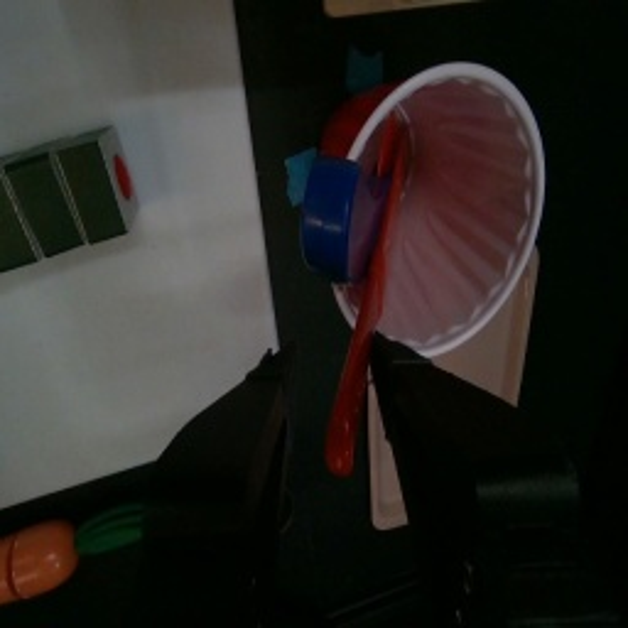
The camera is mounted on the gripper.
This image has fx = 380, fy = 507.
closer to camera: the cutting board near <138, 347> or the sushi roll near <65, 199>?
sushi roll
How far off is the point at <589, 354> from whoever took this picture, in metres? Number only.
0.40
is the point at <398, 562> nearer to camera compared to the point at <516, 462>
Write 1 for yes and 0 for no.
0
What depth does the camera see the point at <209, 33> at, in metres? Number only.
0.22
